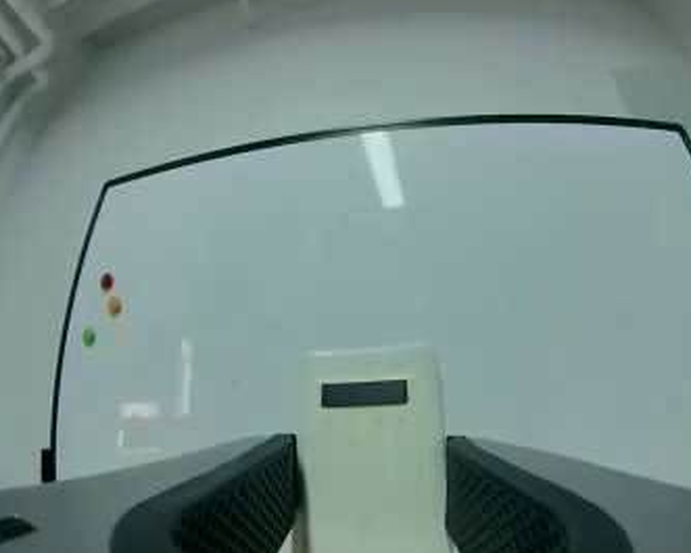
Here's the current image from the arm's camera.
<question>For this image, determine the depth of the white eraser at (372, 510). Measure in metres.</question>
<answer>0.095 m from the camera.</answer>
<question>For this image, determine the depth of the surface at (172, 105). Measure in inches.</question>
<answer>I'd say 48.6 in.</answer>
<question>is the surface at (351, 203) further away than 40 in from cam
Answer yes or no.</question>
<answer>No</answer>
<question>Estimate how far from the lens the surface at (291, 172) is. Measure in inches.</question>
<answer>Its depth is about 19.9 in.</answer>
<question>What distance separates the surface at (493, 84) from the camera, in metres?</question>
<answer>Somewhere near 0.946 m.</answer>
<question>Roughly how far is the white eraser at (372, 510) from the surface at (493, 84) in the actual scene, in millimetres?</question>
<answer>Close to 1255 mm.</answer>
